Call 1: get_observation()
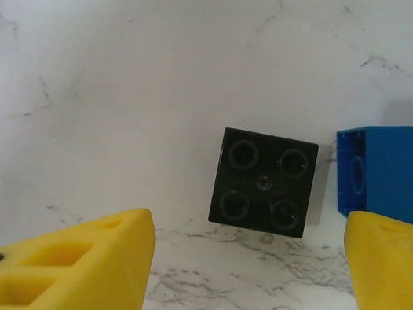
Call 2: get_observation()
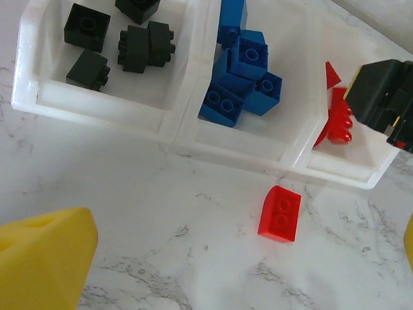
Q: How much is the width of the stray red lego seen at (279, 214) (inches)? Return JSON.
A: {"result_in": 1.5}
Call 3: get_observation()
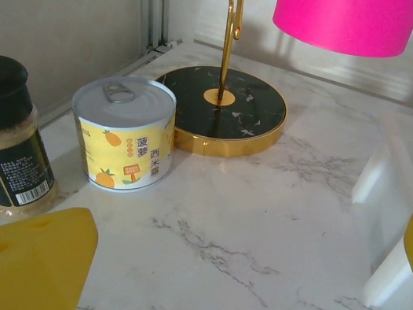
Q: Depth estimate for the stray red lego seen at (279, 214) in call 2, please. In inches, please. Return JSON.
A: {"result_in": 11.9}
